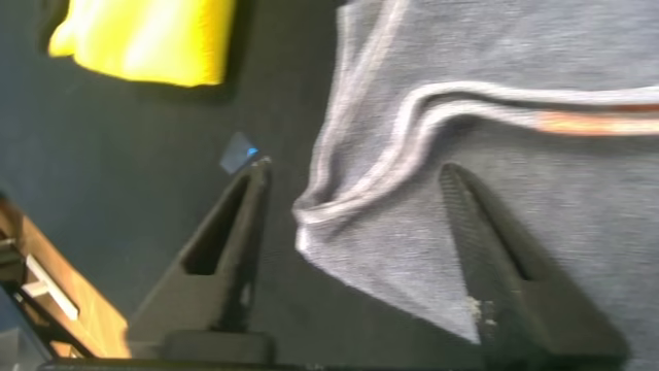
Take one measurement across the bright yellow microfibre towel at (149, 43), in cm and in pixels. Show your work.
True size ≈ 12.1 cm
Edge pixels: (49, 43), (228, 43)
Size in pixels = 228 - 49 = 179 px
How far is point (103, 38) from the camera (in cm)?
20.7
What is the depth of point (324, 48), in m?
0.190
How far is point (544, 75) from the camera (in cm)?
13.5
